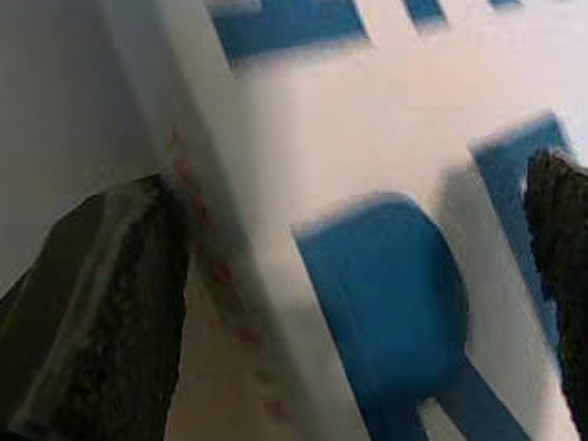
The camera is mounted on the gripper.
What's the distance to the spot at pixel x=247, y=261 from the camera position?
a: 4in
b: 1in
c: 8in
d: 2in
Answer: a
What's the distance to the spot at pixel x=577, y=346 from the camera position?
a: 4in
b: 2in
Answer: a
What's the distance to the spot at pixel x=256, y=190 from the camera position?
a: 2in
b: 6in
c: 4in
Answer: c
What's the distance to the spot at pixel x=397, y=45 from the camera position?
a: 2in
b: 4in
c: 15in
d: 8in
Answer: b
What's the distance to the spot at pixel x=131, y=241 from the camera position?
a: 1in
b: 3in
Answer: b
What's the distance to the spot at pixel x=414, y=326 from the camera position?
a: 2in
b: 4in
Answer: b
